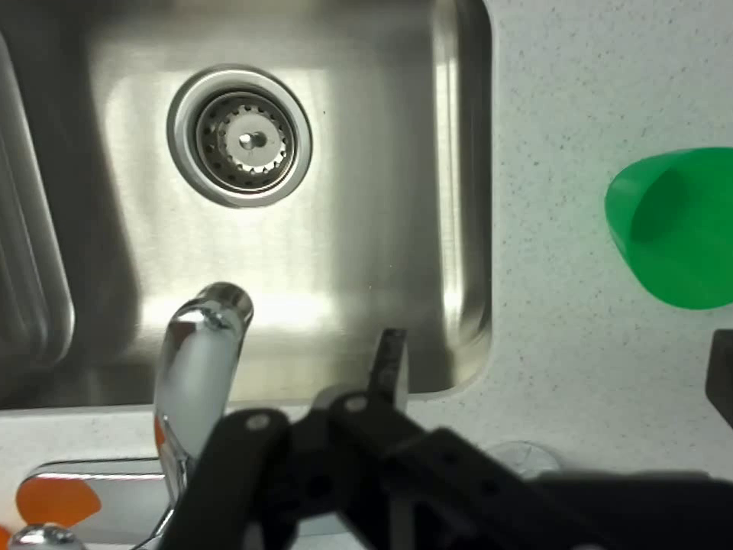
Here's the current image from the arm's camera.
Q1. Please report the distance between the lens and the drain at (240, 138).
A) 13.0 cm B) 25.3 cm C) 95.4 cm D) 49.1 cm
A1. D

Q2. Not the length, the width: how wide is the drain at (240, 138)?
A) 7.3 cm B) 11.8 cm C) 19.0 cm
A2. B

